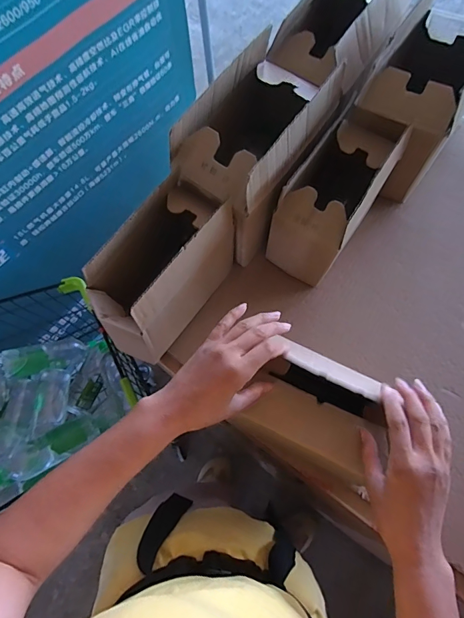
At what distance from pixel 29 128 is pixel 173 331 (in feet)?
1.368

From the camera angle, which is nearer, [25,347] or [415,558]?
[415,558]

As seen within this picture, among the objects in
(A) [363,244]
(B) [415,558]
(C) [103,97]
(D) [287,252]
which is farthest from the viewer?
(C) [103,97]

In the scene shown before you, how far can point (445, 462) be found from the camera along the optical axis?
35.3cm

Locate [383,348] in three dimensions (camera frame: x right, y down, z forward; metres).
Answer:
(0.225, 0.059, 0.567)

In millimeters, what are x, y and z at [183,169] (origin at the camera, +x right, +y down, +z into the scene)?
(-60, -172, 469)

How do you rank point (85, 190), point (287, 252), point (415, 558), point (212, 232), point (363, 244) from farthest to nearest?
point (85, 190) > point (363, 244) > point (287, 252) > point (212, 232) > point (415, 558)

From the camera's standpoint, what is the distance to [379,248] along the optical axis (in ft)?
1.992

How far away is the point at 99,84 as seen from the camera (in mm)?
656

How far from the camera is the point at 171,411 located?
352mm

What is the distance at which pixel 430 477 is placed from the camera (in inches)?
13.17

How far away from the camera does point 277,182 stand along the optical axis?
0.473 m

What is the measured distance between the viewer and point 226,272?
0.593 m

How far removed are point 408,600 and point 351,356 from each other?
0.303 metres

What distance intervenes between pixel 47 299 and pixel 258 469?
775 millimetres

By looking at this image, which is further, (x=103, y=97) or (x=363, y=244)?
(x=103, y=97)

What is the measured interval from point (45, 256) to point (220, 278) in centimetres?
47.2

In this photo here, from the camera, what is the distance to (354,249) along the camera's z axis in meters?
0.607

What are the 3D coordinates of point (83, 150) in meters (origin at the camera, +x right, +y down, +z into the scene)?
(-0.285, -0.304, 0.730)

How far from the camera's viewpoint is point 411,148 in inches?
19.83

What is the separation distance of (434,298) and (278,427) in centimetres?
33.3

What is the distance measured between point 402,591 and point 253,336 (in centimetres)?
25.3

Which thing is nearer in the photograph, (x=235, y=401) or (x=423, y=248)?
(x=235, y=401)
